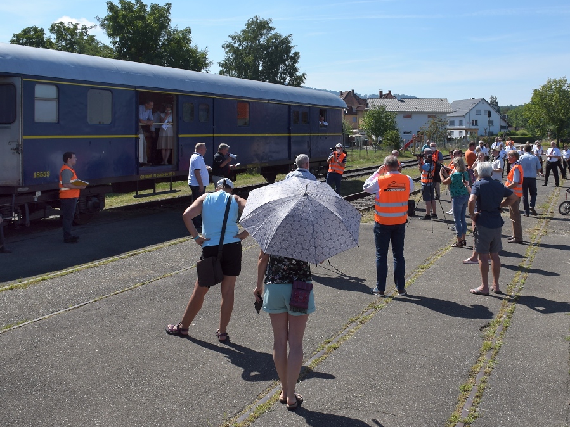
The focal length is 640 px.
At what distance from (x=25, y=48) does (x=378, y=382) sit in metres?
10.5

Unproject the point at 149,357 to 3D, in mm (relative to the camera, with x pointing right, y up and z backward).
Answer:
(-1351, -1439, -6455)

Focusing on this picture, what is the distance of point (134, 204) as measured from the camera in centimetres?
1779

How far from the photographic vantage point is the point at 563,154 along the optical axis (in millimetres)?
30614

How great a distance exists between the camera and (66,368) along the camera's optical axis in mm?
6142

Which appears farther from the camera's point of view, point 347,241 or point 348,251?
point 348,251

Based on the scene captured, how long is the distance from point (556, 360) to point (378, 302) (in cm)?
260

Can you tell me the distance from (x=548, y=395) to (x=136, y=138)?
12171 mm

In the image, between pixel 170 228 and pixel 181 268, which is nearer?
pixel 181 268

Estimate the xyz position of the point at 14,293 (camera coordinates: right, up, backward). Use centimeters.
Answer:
(-356, -105, -861)

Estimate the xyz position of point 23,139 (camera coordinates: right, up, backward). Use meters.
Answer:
(-5.01, 1.42, -12.62)

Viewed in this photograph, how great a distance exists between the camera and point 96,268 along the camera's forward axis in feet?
33.1

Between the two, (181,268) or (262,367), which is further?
(181,268)

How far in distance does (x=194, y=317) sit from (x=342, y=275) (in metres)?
3.40

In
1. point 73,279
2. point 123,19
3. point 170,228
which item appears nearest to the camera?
point 73,279

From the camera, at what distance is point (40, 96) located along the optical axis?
13.0 meters

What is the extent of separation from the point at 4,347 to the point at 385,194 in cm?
489

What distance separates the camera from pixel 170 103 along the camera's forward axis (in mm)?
17338

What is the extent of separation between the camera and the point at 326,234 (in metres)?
5.08

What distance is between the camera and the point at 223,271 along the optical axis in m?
6.80

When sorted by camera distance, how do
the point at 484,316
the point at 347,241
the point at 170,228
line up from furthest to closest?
the point at 170,228 > the point at 484,316 > the point at 347,241

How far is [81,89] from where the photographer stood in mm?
13884

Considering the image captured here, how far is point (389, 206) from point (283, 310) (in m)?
3.77
